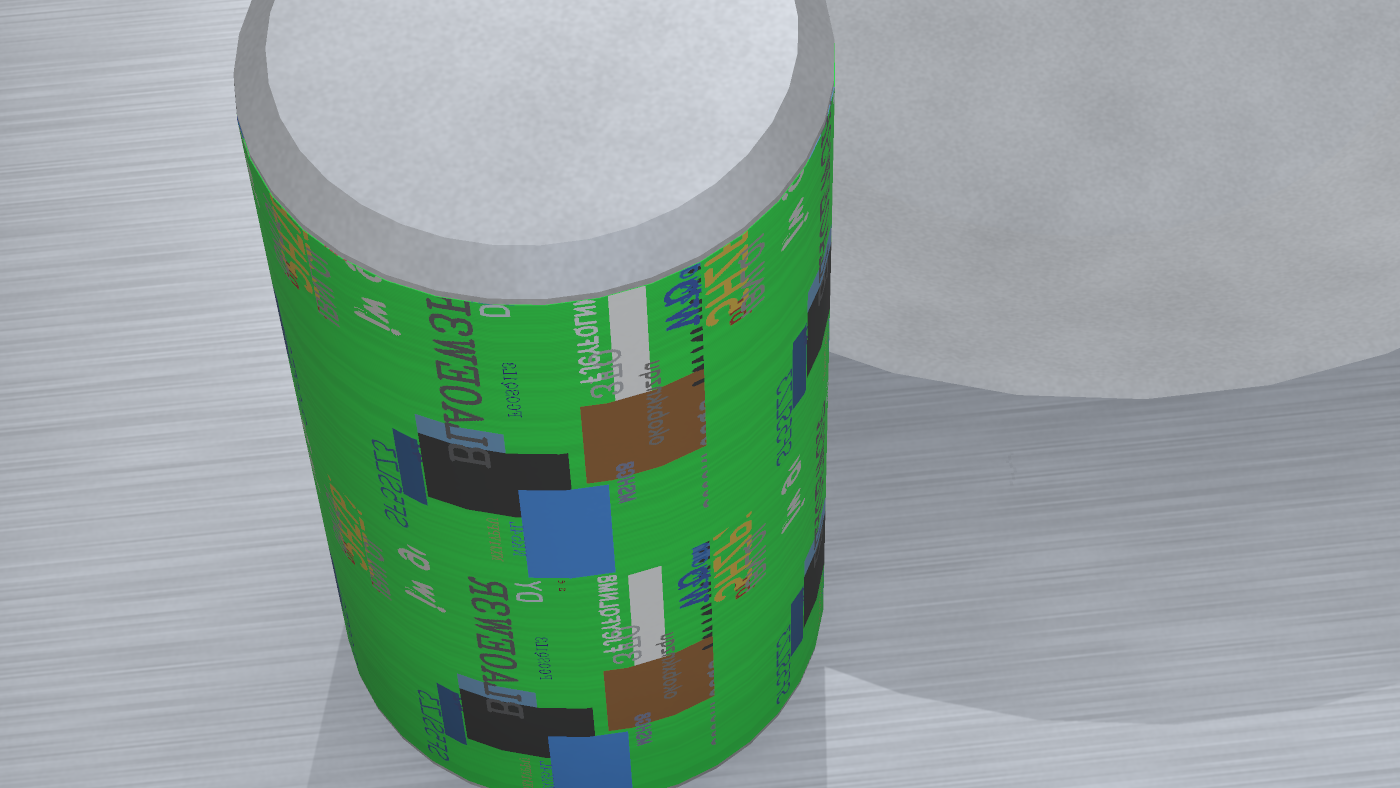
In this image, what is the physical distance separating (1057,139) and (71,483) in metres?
0.156

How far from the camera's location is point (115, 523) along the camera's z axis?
0.467 meters

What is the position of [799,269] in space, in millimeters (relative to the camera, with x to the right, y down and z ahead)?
(11, -14, 366)

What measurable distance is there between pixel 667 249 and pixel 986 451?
0.137 m

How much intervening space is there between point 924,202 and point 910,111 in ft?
0.058

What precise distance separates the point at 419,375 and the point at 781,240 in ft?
0.138

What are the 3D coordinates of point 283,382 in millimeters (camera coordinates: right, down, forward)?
(-61, -2, 481)

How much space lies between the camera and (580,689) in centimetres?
41.0

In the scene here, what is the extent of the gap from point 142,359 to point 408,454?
12.1 centimetres

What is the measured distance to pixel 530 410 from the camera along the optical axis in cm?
35.9

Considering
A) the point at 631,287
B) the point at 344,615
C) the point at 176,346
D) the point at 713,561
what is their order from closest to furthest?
1. the point at 631,287
2. the point at 713,561
3. the point at 344,615
4. the point at 176,346

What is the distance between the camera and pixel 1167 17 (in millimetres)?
512

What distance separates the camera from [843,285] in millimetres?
468

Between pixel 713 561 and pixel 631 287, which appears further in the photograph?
pixel 713 561

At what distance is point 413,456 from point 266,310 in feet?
0.397

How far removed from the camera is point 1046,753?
1.455 feet

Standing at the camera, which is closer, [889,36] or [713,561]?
[713,561]

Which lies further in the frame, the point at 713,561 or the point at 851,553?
the point at 851,553

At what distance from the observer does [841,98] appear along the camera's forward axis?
504mm

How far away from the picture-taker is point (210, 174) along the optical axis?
503mm

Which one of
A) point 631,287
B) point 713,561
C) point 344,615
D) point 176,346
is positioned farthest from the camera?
point 176,346

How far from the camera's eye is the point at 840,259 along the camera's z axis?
475 millimetres

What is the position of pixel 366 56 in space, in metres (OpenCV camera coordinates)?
(-0.036, -0.037, 0.356)
